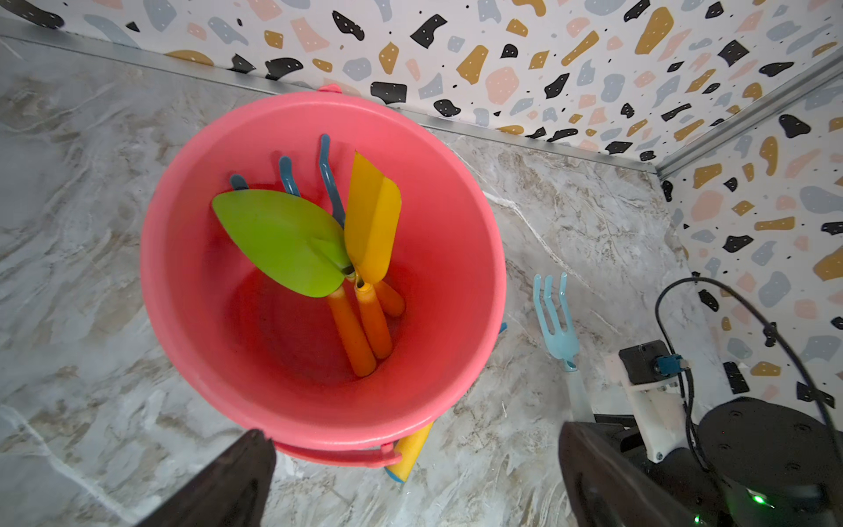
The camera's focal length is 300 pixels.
1. Along the approach direction, how far is the green spade past the fingertips?
1. 24.5 centimetres
2. 85.8 centimetres
3. 13.1 centimetres
4. 45.9 centimetres
3. 13.1 centimetres
2. Along the approach direction, how far is the dark-blue rake past the fingertips?
1. 36.0 centimetres
2. 18.3 centimetres
2. 18.3 centimetres
3. Along the approach direction, how far is the pink bucket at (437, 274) past the fingertips?
1. 9.0 centimetres
2. 39.0 centimetres
3. 18.7 centimetres
4. 81.0 centimetres
3. 18.7 centimetres
4. Along the approach direction, how far is the yellow shovel past the fingertips?
1. 29.9 centimetres
2. 6.4 centimetres
3. 13.9 centimetres
3. 13.9 centimetres
5. If I want the fingers aimed exactly at the yellow shovel, how do I shift them without going forward?
1. 3.1 centimetres to the left, then 2.7 centimetres down
2. 3.1 centimetres to the right, then 2.7 centimetres down
3. 3.1 centimetres to the left, then 2.7 centimetres up
4. 3.1 centimetres to the right, then 2.7 centimetres up
3. 3.1 centimetres to the left, then 2.7 centimetres up
